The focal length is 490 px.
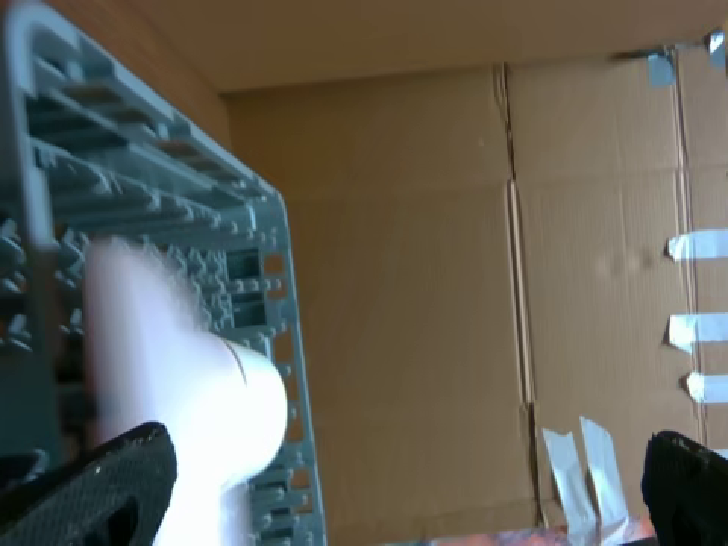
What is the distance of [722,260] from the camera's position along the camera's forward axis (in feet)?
2.661

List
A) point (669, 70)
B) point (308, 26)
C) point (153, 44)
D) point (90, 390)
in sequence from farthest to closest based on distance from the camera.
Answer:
point (669, 70), point (308, 26), point (153, 44), point (90, 390)

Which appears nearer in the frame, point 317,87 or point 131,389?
point 131,389

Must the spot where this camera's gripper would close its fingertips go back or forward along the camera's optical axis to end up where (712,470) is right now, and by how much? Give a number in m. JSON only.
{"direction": "back", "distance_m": 0.024}

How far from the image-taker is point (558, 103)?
81.8 cm

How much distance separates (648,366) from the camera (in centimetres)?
81.8

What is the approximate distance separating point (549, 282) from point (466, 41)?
1.347 feet

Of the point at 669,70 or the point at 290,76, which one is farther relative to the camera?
the point at 669,70

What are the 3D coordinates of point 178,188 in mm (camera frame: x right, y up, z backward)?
(-174, 80, -482)

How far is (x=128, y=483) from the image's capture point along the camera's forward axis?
84 millimetres

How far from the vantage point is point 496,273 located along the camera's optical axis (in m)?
0.825

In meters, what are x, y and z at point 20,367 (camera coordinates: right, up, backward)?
(-0.118, -0.033, -0.180)

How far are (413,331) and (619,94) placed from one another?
0.544m

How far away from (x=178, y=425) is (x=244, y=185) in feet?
1.015

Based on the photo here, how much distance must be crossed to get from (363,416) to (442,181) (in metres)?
0.419

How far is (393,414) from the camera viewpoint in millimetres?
833

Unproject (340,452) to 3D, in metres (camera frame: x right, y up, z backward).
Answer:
(-0.038, -0.303, -0.836)

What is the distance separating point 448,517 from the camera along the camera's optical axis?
32.76 inches

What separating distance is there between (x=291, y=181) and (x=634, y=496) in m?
0.809

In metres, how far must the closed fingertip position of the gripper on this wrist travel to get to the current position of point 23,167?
0.169

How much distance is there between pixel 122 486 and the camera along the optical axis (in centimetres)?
8.2

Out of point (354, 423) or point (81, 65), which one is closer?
point (81, 65)

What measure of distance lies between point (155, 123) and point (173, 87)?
339 millimetres

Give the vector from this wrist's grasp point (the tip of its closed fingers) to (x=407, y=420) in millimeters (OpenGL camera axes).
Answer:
(67, -217, -738)

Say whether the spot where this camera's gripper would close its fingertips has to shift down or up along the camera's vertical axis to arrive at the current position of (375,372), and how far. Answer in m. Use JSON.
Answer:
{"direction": "down", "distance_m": 0.133}

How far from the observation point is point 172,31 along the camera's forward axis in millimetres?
598

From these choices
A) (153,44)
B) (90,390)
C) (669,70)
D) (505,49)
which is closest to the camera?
(90,390)
